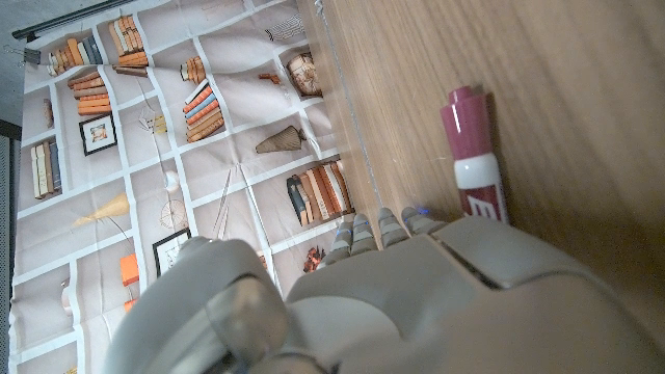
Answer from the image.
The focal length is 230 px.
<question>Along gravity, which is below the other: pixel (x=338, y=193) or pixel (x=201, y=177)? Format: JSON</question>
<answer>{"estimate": "pixel (x=338, y=193)"}</answer>
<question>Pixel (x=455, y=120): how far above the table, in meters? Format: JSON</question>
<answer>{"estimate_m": 0.016}</answer>
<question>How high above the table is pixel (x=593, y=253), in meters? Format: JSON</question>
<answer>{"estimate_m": 0.000}</answer>
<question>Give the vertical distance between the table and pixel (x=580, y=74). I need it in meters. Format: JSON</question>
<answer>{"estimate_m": 0.000}</answer>
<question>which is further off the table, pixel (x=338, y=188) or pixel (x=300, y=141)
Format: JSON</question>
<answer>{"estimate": "pixel (x=300, y=141)"}</answer>
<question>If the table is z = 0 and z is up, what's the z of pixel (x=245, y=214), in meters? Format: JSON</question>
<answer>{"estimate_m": 0.267}</answer>
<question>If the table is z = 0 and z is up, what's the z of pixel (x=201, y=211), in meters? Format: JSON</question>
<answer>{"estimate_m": 0.376}</answer>
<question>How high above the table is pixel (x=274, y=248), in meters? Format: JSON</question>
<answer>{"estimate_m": 0.212}</answer>
